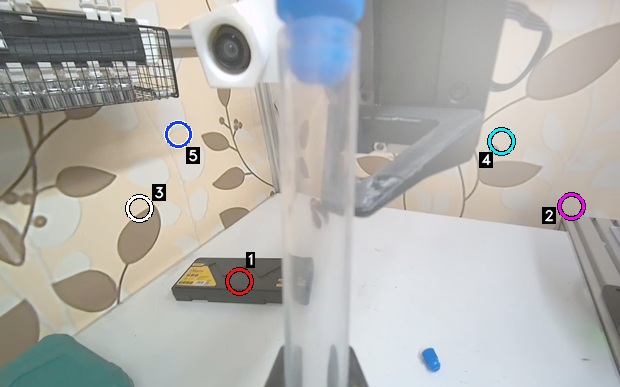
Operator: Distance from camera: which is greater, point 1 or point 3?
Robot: point 3
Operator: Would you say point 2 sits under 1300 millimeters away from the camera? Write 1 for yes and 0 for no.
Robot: 1
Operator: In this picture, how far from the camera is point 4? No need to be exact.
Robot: 561 millimeters
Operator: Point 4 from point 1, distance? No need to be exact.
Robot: 579 millimeters
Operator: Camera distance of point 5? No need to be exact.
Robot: 613 millimeters
